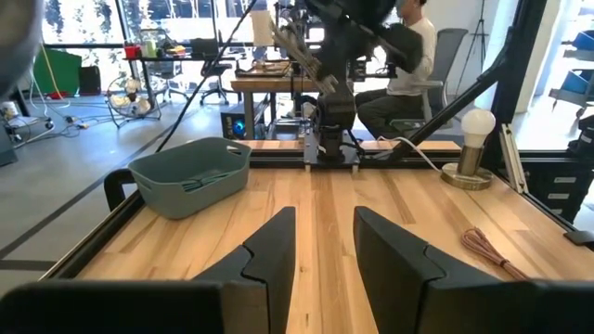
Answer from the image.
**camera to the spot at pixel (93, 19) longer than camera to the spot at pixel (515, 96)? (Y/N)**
Y

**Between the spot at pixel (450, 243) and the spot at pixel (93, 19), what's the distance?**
I'd say 511.1 cm.

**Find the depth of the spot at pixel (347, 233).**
That's 48.3 cm.

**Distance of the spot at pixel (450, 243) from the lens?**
Roughly 45.7 cm from the viewpoint.

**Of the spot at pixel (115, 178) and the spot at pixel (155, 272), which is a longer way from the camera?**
My answer is the spot at pixel (115, 178).

